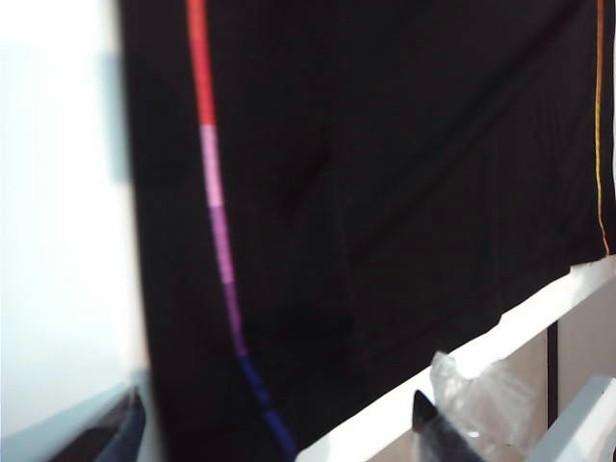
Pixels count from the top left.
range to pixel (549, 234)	0.285 metres
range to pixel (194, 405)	0.120 metres
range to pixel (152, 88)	0.105 metres
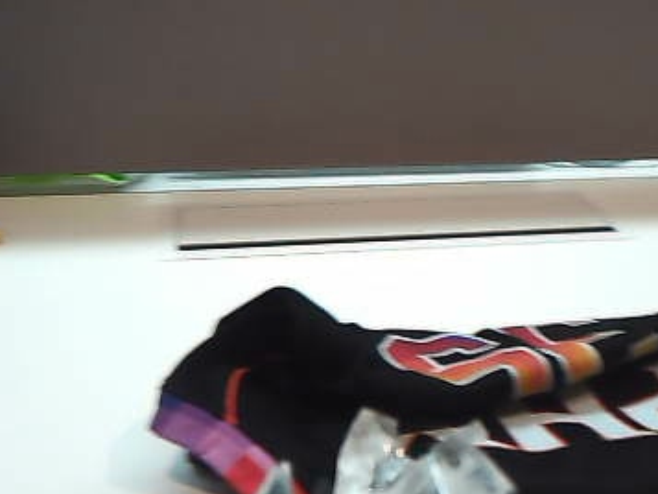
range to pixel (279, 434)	0.400 metres
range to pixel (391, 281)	0.615 metres
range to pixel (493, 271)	0.634 metres
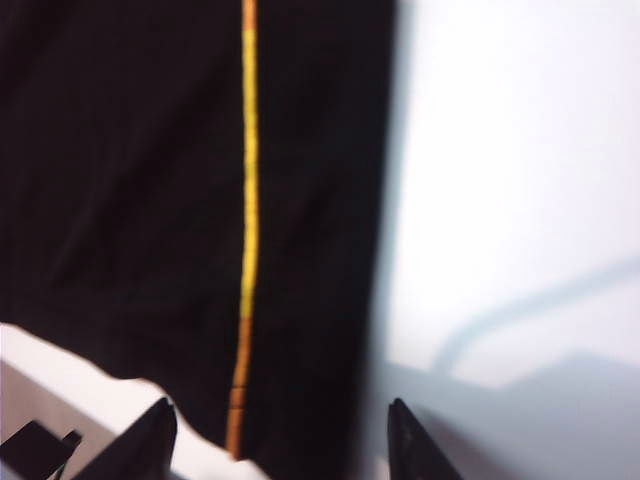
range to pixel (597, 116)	0.084 metres
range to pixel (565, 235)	0.091 metres
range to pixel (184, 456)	0.176 metres
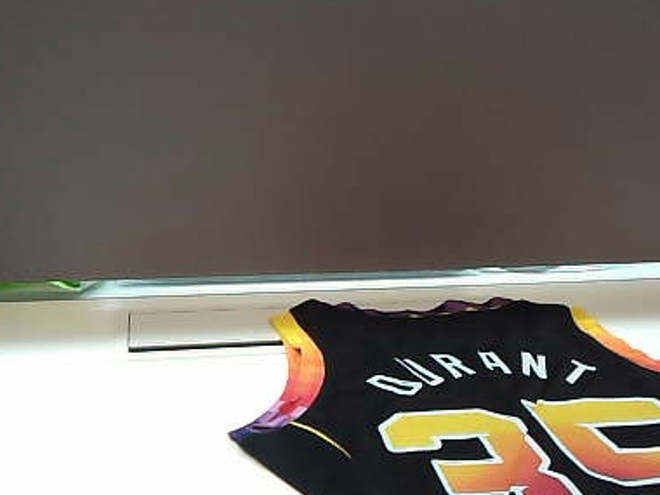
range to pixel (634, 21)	0.774 metres
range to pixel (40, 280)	0.734 metres
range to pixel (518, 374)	0.633 metres
